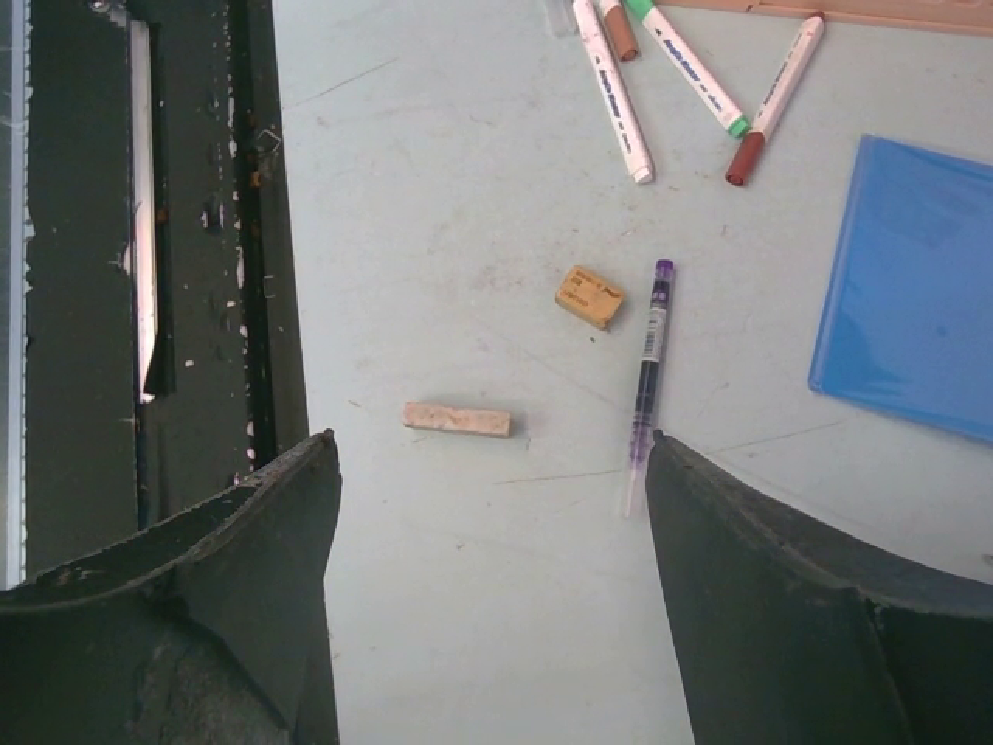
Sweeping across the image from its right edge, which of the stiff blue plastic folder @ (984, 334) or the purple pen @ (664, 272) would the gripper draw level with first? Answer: the stiff blue plastic folder
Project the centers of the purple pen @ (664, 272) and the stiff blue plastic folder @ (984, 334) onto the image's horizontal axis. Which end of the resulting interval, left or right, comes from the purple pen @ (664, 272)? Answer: left
